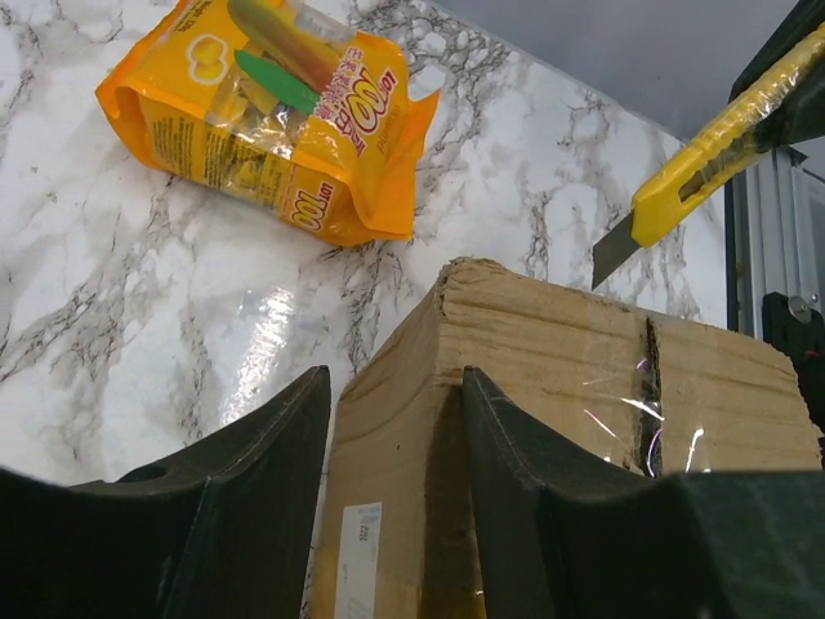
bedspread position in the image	Not in this picture
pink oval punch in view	NO
